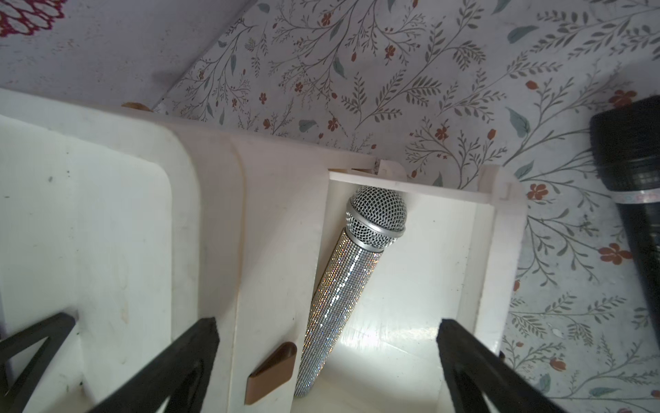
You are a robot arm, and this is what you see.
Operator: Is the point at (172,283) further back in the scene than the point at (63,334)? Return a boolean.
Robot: false
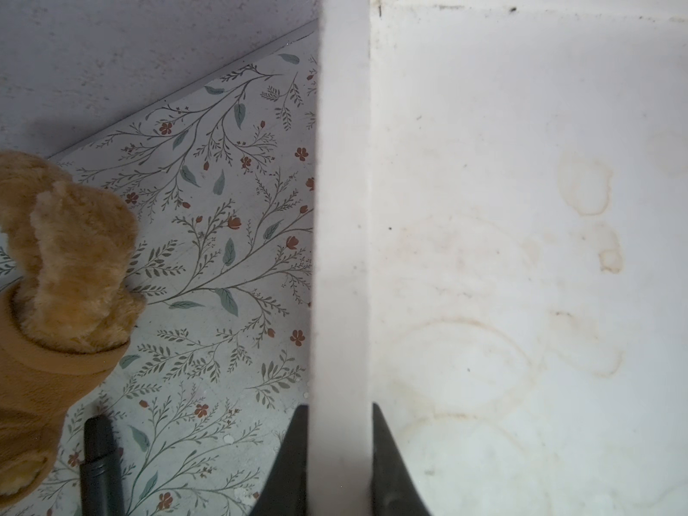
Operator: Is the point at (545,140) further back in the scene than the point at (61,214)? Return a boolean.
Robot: false
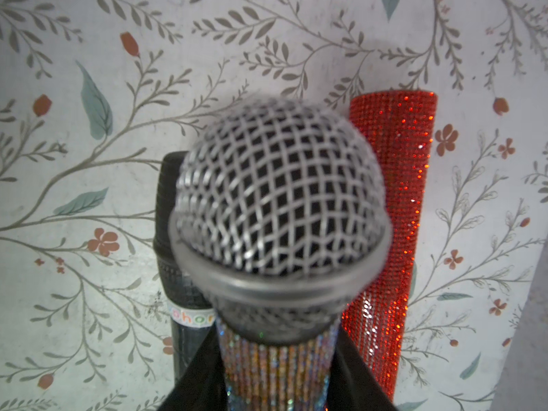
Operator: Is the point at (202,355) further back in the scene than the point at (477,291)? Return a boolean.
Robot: false
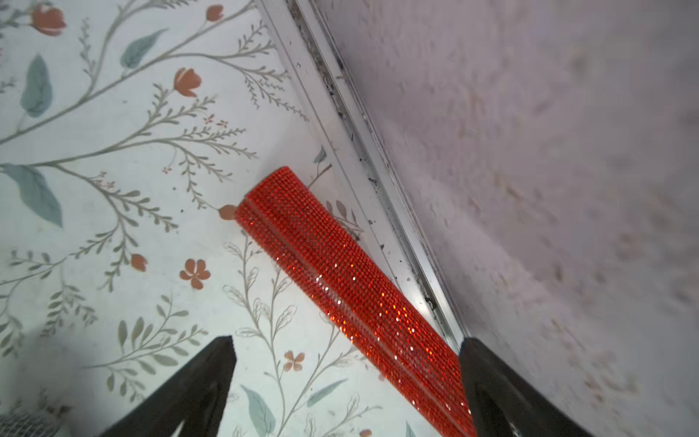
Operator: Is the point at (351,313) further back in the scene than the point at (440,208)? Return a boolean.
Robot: false
